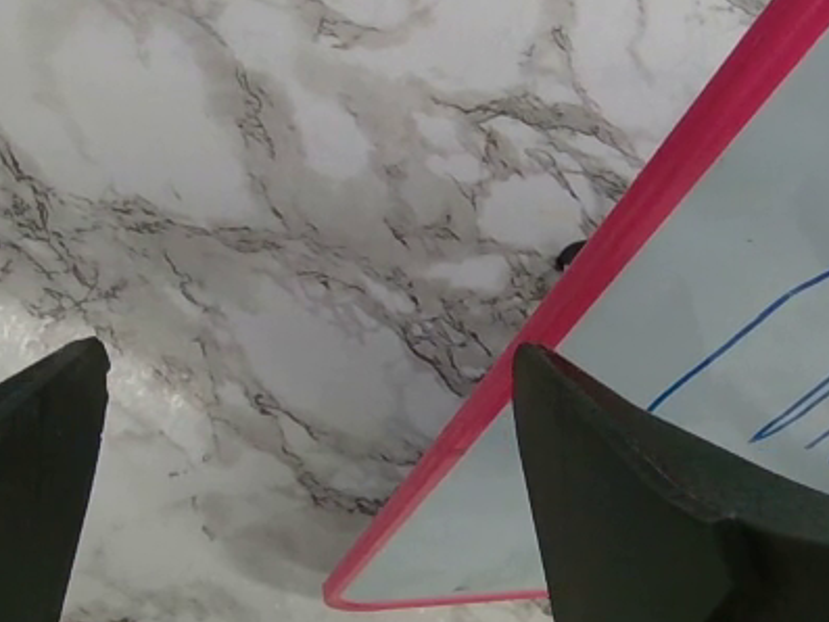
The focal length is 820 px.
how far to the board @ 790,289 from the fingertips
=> The board @ 790,289 is 8.8 centimeters away.
